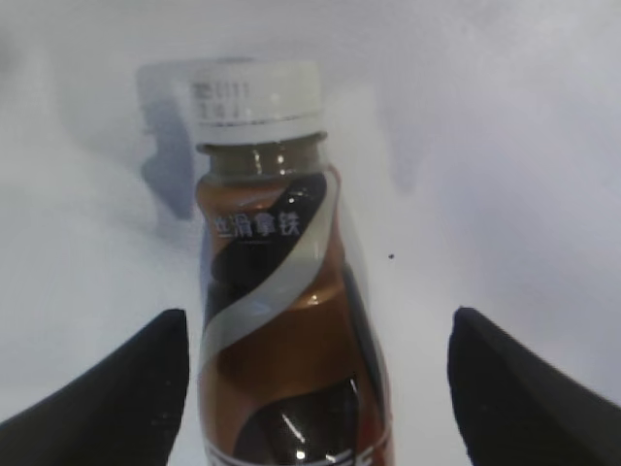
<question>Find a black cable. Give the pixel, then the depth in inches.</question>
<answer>I don't see the black cable anywhere in the frame.</answer>
